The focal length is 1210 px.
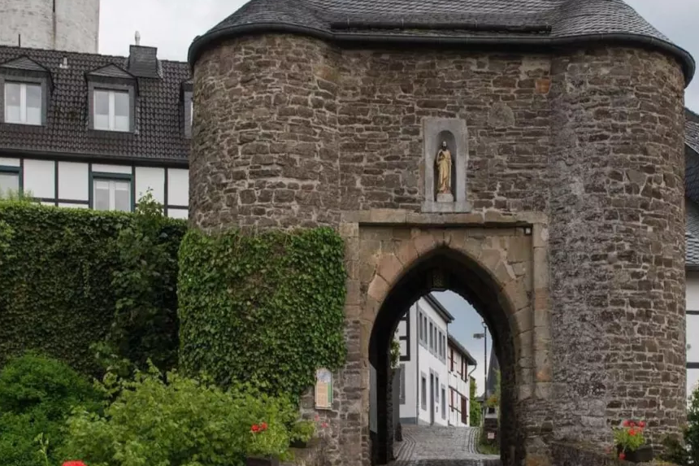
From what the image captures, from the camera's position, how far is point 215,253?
16.3 m

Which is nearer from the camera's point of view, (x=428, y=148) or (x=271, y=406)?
(x=271, y=406)

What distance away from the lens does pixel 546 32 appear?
55.2 ft

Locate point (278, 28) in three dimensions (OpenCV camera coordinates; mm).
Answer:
(-936, -2711, 16292)

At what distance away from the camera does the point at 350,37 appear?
16758 mm

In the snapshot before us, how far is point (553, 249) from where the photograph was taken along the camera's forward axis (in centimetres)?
1649

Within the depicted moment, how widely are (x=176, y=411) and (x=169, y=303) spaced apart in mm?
7146

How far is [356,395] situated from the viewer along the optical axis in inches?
639

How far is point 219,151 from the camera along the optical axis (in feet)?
54.1

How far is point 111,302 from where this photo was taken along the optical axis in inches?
743

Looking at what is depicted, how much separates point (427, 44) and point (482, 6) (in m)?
1.42

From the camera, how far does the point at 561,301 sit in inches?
644

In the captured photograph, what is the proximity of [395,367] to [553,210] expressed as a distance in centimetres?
1496

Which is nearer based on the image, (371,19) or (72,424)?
(72,424)

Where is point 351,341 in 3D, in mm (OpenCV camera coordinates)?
(31, 1451, 16341)

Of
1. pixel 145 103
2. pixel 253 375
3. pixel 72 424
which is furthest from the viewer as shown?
pixel 145 103

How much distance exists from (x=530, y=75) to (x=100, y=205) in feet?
43.3

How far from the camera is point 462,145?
1678cm

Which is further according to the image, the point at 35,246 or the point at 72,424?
the point at 35,246

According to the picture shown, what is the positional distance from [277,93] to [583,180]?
168 inches

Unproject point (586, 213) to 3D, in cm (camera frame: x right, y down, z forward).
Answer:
(320, -27, 1620)

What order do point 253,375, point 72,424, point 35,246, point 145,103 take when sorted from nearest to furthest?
point 72,424 < point 253,375 < point 35,246 < point 145,103

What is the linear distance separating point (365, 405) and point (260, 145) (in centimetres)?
375
